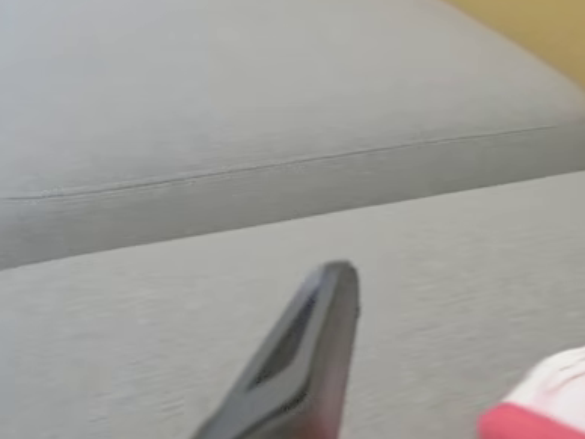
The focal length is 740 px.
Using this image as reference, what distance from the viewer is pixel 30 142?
592 mm

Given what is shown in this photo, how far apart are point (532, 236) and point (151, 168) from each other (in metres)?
0.30

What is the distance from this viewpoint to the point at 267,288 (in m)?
0.35

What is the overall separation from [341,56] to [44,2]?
38.8cm

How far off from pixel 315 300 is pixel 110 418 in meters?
0.21

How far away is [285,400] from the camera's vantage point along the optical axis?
0.08 m

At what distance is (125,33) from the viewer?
761 mm

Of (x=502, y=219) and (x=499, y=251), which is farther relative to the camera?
(x=502, y=219)

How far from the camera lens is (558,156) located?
0.63m

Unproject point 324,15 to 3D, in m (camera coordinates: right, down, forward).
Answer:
(0.036, -0.218, 0.806)

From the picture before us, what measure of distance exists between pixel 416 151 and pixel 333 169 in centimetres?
7.0

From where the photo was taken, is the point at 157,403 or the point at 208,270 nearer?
the point at 157,403

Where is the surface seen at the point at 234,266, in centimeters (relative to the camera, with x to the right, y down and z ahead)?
(-2.6, 2.3, 37.7)

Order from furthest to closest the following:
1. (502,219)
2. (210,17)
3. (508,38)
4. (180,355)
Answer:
1. (508,38)
2. (210,17)
3. (502,219)
4. (180,355)

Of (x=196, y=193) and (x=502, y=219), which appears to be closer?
(x=502, y=219)

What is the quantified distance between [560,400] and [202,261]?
0.24 m

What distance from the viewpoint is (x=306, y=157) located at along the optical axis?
1.909 ft

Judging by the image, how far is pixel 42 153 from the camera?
58.1 centimetres

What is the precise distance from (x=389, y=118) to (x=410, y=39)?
167mm

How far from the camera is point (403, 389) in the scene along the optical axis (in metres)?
0.27

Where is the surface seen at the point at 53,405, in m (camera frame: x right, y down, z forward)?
(-0.083, 0.067, 0.295)

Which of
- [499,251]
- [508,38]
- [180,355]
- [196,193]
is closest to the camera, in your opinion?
[180,355]

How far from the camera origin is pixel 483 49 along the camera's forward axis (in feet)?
2.44
